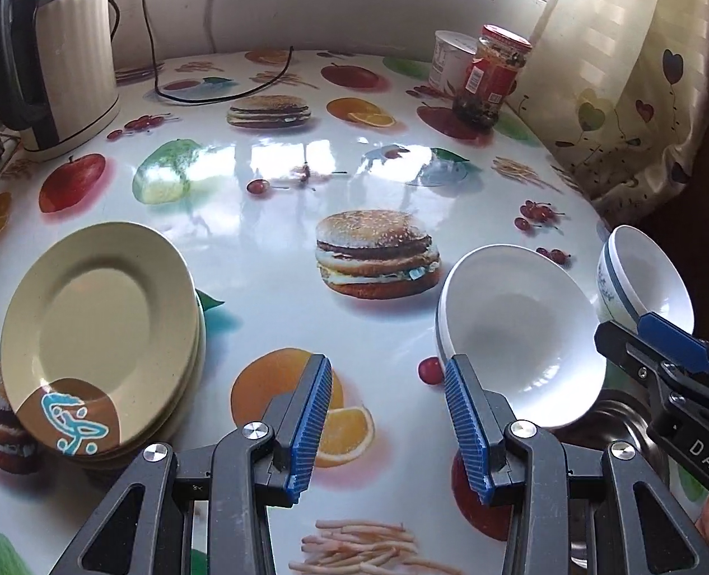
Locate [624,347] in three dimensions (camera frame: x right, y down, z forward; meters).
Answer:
(0.123, 0.029, 0.121)

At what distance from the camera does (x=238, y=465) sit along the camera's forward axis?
2.61 inches

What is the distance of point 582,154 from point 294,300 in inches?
22.05

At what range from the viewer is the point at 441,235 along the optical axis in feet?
0.894

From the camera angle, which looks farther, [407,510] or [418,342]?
[418,342]

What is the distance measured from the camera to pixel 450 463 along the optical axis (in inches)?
6.99

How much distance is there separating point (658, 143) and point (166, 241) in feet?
2.550

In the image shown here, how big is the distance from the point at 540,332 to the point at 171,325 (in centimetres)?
21.6

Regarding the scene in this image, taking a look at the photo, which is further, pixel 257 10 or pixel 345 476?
pixel 257 10

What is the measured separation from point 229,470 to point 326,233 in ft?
0.676

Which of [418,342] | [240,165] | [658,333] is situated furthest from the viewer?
[240,165]

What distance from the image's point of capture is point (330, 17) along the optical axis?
0.428 meters

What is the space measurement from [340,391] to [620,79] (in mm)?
599

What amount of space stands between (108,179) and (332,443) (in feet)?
0.960

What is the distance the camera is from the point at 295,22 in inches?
16.69

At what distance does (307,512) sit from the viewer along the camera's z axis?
153mm

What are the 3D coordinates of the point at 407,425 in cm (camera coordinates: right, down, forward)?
(3.0, 8.1, 18.7)

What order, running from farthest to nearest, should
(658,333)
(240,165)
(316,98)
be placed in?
(316,98), (240,165), (658,333)

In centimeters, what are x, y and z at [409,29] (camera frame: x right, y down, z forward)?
(8.4, -44.4, 46.4)

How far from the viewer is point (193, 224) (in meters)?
0.238

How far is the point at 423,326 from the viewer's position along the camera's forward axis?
0.225 meters

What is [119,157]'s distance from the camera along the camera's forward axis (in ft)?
0.871

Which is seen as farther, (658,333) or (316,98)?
(316,98)
